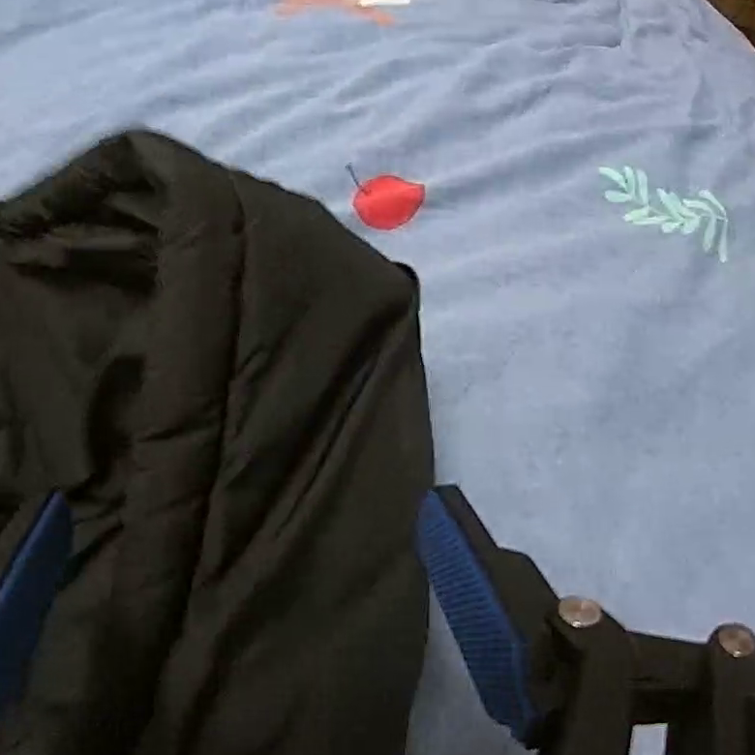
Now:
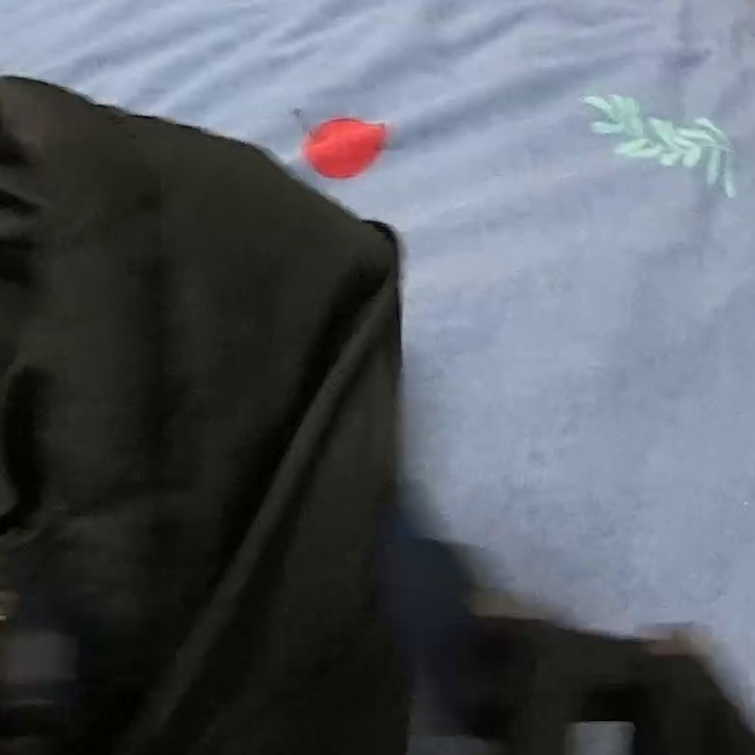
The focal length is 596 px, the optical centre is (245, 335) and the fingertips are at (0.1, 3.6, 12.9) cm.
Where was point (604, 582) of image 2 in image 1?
[587, 577]
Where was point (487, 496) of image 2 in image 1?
[490, 500]
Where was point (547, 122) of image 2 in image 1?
[564, 189]
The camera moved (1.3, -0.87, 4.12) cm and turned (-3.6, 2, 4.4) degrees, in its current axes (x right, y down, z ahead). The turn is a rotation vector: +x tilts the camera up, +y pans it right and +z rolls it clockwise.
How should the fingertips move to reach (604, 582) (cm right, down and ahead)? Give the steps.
Same point in image 1: (587, 577)
Lens distortion: large, but it has little effect on this depth
Without the rotation = (587, 577) rotated by (3.6, -2, -4.4) degrees = (568, 505)
Disparity in y = 505 - 582 = -77 px
Pixels from centre = 505 - 335 = 170 px
Depth = (focal length * move down - pixels from centre * move ahead) / disparity = (596 * (-0.87) - 170 * 4.12) / (-77) = (-518.52 - 700.4) / (-77) = -1218.92 / (-77) = 15.8 cm
Right of the camera ≈ 11.9 cm
Down from the camera ≈ 8.2 cm
Offset = (right, down, depth) - fingertips = (11.9, 8.2, 15.8) - (0.1, 3.6, 12.9) = (11.8, 4.6, 2.9) cm
If I closed now, would that point be between the fingertips? no
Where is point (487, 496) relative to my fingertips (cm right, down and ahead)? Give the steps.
Same point in image 1: (490, 500)
Lens distortion: large, but it has little effect on this depth
Without the rotation = (490, 500) rotated by (3.6, -2, -4.4) degrees = (473, 441)
Disparity in y = 441 - 496 = -55 px
Pixels from centre = 441 - 335 = 106 px
Depth = (focal length * move down - pixels from centre * move ahead) / disparity = (596 * (-0.87) - 106 * 4.12) / (-55) = (-518.52 - 436.72) / (-55) = -955.24 / (-55) = 17.4 cm
Right of the camera ≈ 7.7 cm
Down from the camera ≈ 5.1 cm
Offset = (right, down, depth) - fingertips = (7.7, 5.1, 17.4) - (0.1, 3.6, 12.9) = (7.6, 1.5, 4.5) cm
If I closed now, would that point be between the fingertips? no
